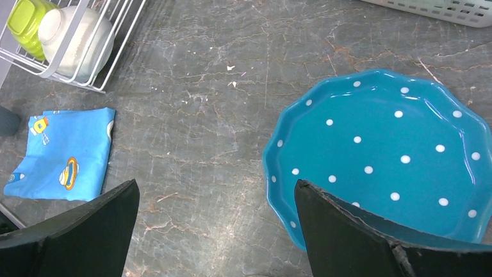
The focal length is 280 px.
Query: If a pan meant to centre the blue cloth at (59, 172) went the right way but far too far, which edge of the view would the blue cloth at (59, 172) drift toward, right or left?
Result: right
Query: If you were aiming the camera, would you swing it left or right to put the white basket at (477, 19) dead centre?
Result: right
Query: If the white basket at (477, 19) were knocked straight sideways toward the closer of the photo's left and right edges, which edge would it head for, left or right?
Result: right
